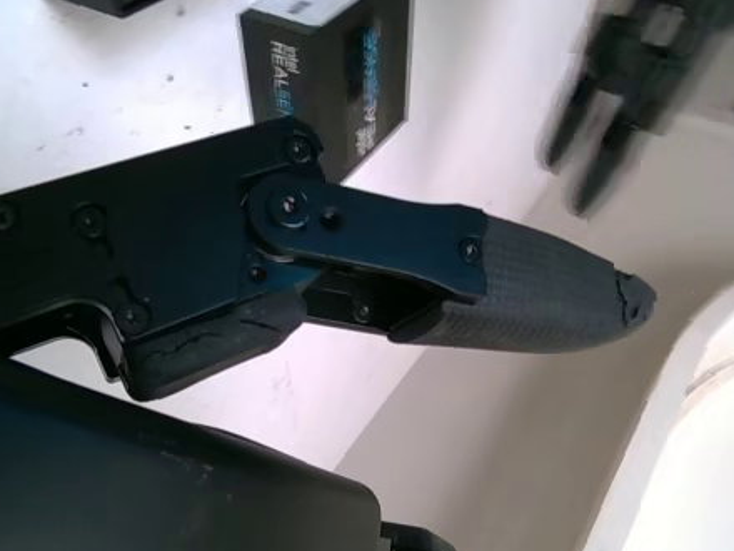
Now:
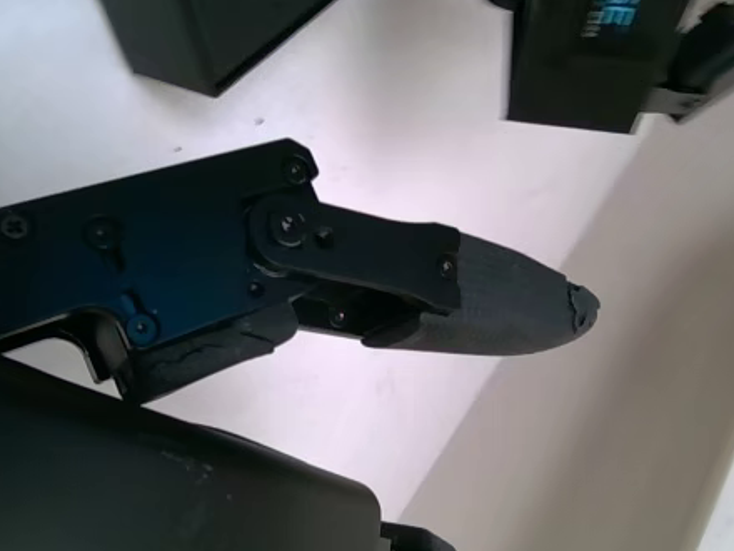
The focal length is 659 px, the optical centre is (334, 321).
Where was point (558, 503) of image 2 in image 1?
[449, 527]
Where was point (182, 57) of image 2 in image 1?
out of view
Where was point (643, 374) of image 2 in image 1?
[534, 408]
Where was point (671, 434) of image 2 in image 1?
[557, 466]
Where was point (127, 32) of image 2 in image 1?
out of view
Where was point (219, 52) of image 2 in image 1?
out of view
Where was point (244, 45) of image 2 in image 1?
out of view
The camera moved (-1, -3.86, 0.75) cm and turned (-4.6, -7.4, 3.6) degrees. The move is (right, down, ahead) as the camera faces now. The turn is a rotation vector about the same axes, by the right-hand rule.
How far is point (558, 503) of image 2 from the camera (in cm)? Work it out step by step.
Match in image 1: (449, 527)
Lens distortion: small
Corrected for the turn = (449, 527) rotated by (4.6, 7.4, -3.6) degrees = (547, 466)
Disparity in y = 466 - 503 = -37 px
Pixels from centre = 466 - 321 = 145 px
Depth = (focal length * move down - pixels from centre * move ahead) / disparity = (659 * (-3.86) - 145 * 0.75) / (-37) = (-2543.74 - 108.75) / (-37) = -2652.49 / (-37) = 71.7 cm
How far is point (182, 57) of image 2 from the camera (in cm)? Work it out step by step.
Match in image 1: out of view, so can't triangulate
Depth ~ 18.5 cm
